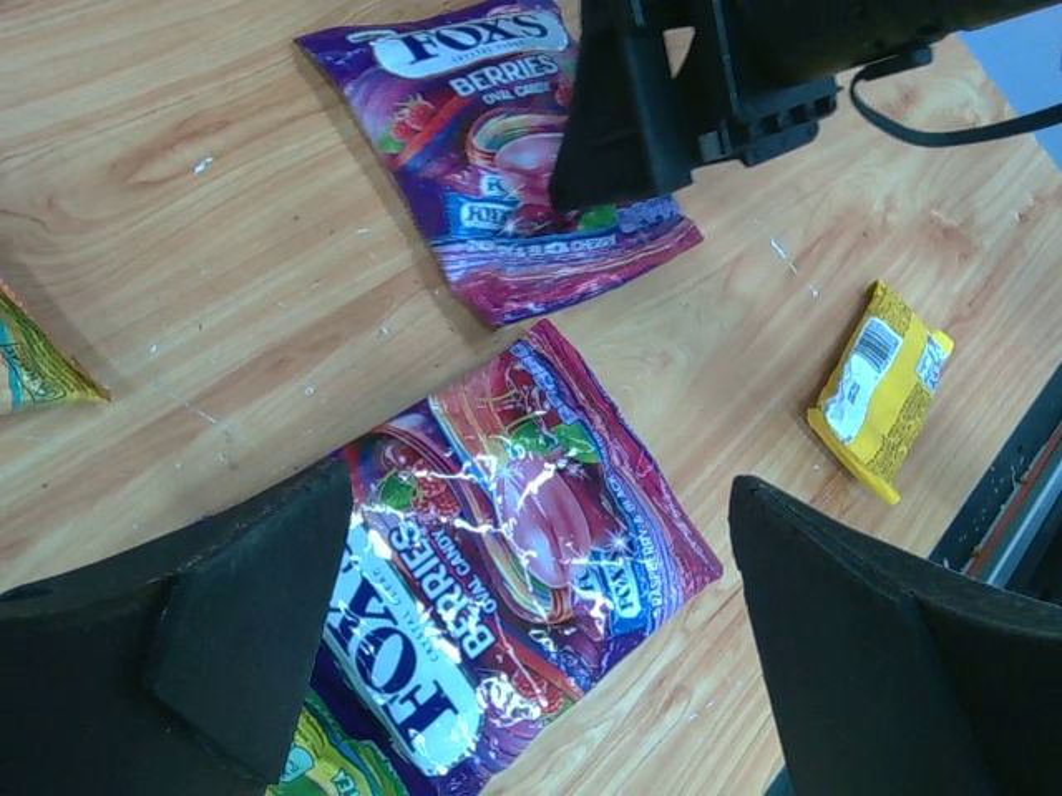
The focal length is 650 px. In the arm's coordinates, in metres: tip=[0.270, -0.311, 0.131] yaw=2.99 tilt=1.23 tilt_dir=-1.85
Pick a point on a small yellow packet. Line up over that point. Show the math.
Small yellow packet: pixel (868, 415)
Spot straight below the gripper: (451, 536)
Error right in the image ≈ 0.207 m
Error up in the image ≈ 0.074 m
Image right, in the arm's axes = (cos(yaw), sin(yaw)) = (cos(2.99), sin(2.99)) = (-0.989, 0.151)
Image up, in the arm's axes = (-sin(yaw), cos(yaw)) = (-0.151, -0.989)
Move = error right * image right + error up * image up = 0.207 * (-0.989, 0.151) + 0.074 * (-0.151, -0.989) = (-0.216, -0.042) m
Target = tip + move = (0.270, -0.311) + (-0.216, -0.042) = (0.054, -0.353) m
Length of the move = sqrt((-0.216)^2 + (-0.042)^2) = 0.220 m
Lined up already (within 0.02 m)? 0.220 >= 0.02, so no
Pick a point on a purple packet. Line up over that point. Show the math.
Purple packet: pixel (458, 95)
Spot straight below the gripper: (451, 536)
Error right in the image ≈ -0.013 m
Error up in the image ≈ 0.191 m
Image right, in the arm's axes = (cos(yaw), sin(yaw)) = (cos(2.99), sin(2.99)) = (-0.989, 0.151)
Image up, in the arm's axes = (-sin(yaw), cos(yaw)) = (-0.151, -0.989)
Move = error right * image right + error up * image up = -0.013 * (-0.989, 0.151) + 0.191 * (-0.151, -0.989) = (-0.016, -0.191) m
Target = tip + move = (0.270, -0.311) + (-0.016, -0.191) = (0.254, -0.502) m
Length of the move = sqrt((-0.016)^2 + (-0.191)^2) = 0.192 m
Lined up already (within 0.02 m)? 0.192 >= 0.02, so no
